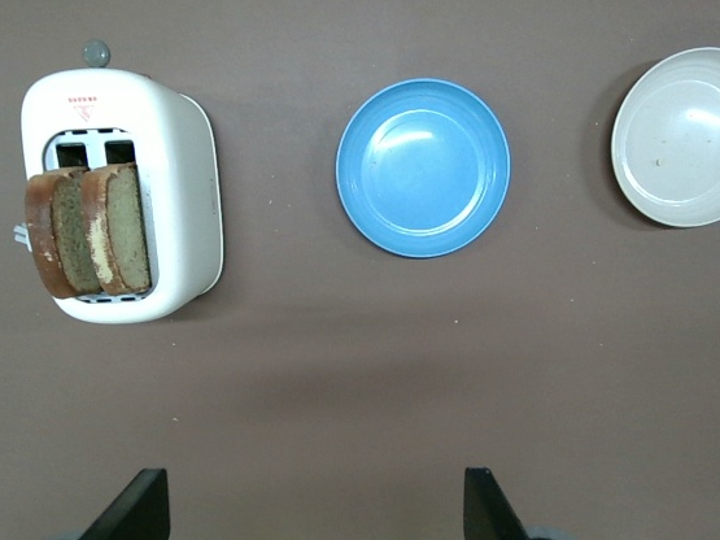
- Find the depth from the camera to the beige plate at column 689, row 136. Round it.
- About 60 cm.
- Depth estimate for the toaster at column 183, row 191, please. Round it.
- 45 cm, roughly.
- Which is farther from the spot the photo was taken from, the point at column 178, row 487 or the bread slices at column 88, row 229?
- The point at column 178, row 487 is more distant.
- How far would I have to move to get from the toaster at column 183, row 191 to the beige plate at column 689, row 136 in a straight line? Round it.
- Straight line: 57 cm.
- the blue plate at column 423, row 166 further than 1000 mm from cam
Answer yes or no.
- No
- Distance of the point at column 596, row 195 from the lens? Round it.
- 61 cm.
